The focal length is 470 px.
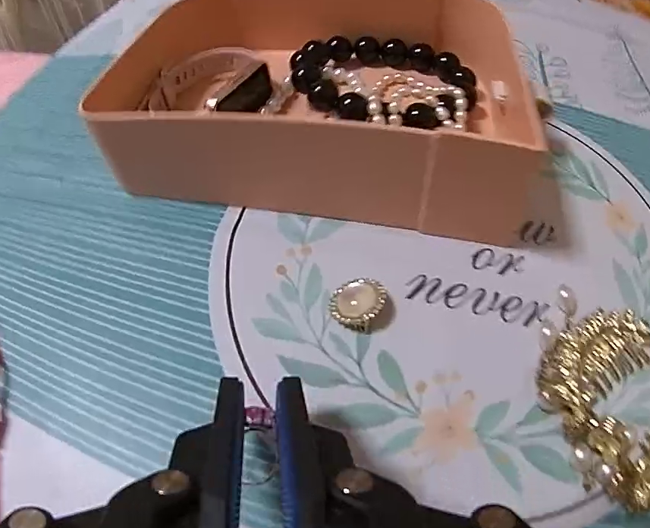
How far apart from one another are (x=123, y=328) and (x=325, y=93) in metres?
0.132

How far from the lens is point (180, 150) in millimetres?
165

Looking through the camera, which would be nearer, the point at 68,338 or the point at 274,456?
the point at 274,456

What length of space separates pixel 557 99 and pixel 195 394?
0.770ft

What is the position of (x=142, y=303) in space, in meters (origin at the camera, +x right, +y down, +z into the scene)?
(-0.067, 0.015, 0.162)

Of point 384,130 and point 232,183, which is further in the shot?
point 232,183

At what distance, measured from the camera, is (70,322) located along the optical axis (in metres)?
0.158

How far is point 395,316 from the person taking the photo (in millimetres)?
156

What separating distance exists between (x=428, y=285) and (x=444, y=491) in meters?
0.071

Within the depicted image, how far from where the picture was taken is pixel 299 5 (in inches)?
9.01

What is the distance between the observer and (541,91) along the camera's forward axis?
0.754 feet

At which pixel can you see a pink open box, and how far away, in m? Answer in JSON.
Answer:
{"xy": [332, 172], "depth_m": 0.160}

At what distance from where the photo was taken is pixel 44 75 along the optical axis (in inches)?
11.02

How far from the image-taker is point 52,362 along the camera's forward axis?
0.148 meters

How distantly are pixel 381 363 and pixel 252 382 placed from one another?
4.2cm

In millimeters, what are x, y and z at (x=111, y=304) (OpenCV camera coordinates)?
(-81, 15, 162)

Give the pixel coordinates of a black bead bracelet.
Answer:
(378,51)

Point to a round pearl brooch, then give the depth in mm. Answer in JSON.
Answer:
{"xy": [359, 306], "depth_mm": 154}

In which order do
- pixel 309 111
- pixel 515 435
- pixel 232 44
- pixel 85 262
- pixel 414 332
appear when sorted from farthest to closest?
1. pixel 232 44
2. pixel 309 111
3. pixel 85 262
4. pixel 414 332
5. pixel 515 435

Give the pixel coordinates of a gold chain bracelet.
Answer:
(628, 415)

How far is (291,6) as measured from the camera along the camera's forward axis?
23.0cm

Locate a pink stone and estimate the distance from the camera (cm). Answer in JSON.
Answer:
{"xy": [260, 417], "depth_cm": 13.5}
